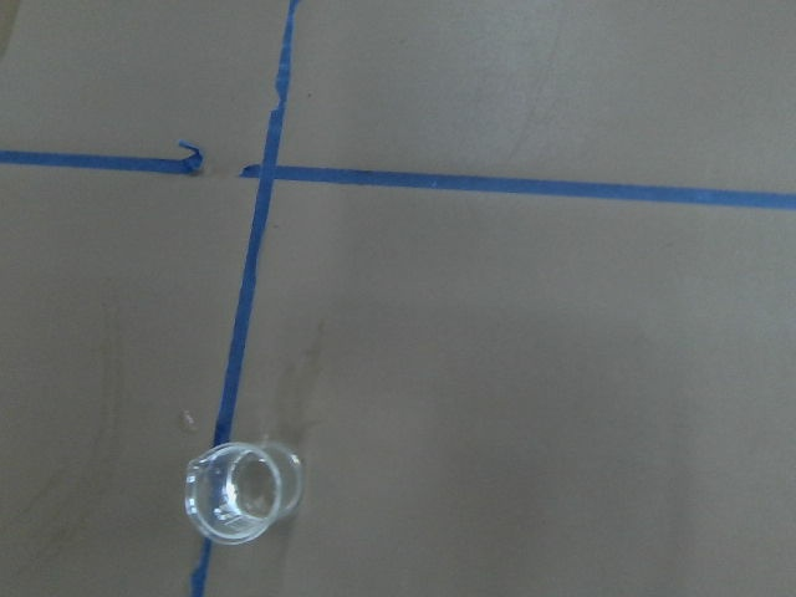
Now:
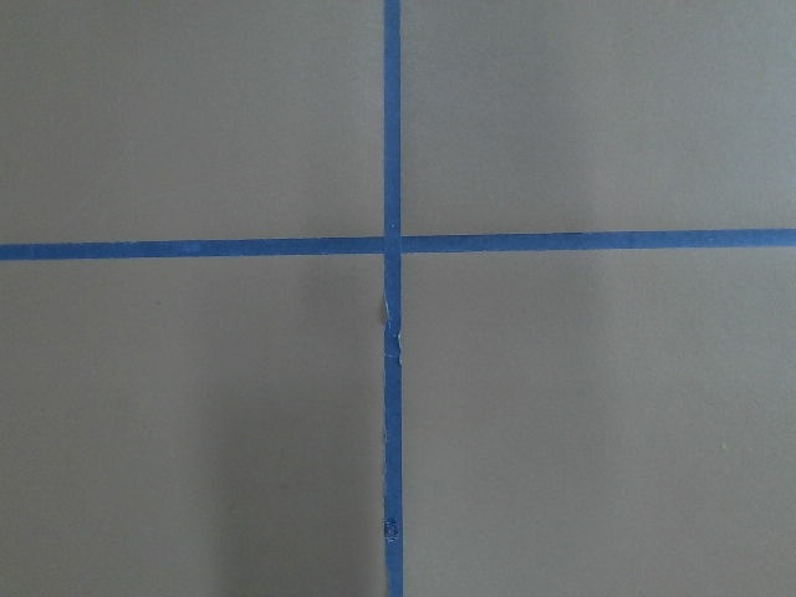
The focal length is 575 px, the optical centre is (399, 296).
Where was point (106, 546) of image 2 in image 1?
[614, 476]
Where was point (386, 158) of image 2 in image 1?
out of view
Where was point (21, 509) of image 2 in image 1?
[525, 431]
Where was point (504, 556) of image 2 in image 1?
out of view
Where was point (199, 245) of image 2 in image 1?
[706, 196]
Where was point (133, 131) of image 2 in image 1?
[636, 88]
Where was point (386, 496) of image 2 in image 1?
out of view
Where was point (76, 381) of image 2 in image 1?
[582, 312]
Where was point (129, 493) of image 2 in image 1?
[639, 425]
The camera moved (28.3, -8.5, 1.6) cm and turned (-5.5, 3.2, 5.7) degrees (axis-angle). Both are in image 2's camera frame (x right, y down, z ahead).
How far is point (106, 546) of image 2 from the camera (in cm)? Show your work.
Match in image 1: (614, 476)
Lens distortion: small
Without the rotation = (614, 476) rotated by (5.5, -3.2, -5.7) degrees = (587, 395)
Shift in x = 587 - 106 = 481 px
Pixels from centre = 587 - 399 = 188 px
Depth = (focal length * move right - pixels from centre * move ahead) / shift = (575 * 28.3 - 188 * 1.6) / 481 = (16272.5 - 300.8) / 481 = 15971.7 / 481 = 33.2 cm
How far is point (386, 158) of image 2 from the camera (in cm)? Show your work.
Match in image 1: out of view, so can't triangulate
Depth by eye ≈ 34.5 cm
